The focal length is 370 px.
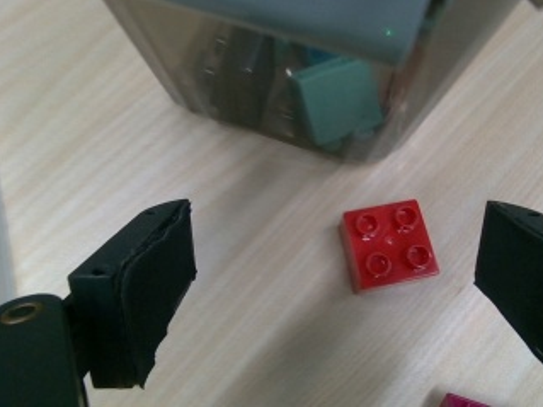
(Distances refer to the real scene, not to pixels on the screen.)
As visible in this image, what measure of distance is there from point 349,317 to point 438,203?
0.068 metres

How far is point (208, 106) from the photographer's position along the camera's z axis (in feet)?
0.555

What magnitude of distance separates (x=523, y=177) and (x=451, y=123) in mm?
43

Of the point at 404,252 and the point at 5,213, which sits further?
the point at 5,213

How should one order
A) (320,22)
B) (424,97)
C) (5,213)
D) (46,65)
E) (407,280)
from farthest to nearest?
(46,65)
(5,213)
(407,280)
(424,97)
(320,22)

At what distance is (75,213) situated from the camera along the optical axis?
0.177 m

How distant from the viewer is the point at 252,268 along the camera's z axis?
163mm

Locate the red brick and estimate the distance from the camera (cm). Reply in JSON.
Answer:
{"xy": [388, 246], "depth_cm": 14.3}

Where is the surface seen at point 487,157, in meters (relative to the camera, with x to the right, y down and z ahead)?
(0.107, -0.023, 0.174)

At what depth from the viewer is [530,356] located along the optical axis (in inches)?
5.60

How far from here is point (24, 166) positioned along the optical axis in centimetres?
18.7

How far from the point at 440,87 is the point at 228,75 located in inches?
2.88

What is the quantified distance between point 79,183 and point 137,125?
3.9cm

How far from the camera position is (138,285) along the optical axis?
0.073m

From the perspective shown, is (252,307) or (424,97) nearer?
(424,97)

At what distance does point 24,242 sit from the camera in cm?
17.4

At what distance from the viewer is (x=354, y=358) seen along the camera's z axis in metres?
0.147

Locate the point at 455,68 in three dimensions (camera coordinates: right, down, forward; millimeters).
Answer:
(54, -39, 103)
